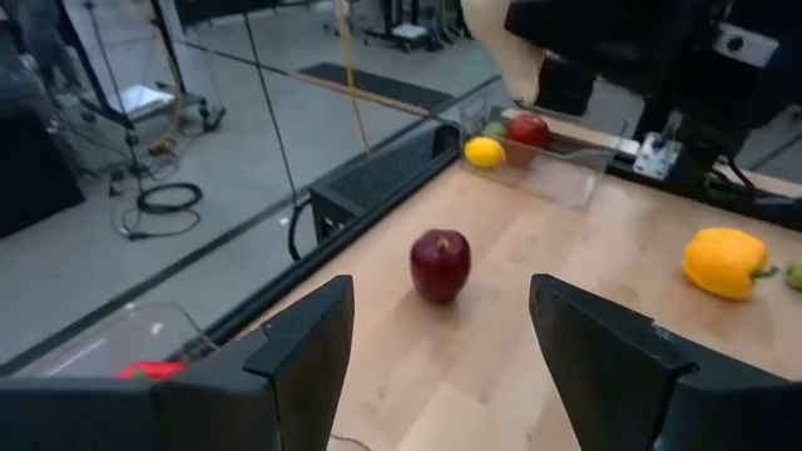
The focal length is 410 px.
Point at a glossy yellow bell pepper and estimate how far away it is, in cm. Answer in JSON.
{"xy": [724, 257], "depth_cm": 47.4}
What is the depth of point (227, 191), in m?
2.143
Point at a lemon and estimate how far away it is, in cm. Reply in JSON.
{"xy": [483, 148], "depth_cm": 70.0}
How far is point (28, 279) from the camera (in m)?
1.614
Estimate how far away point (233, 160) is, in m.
2.395
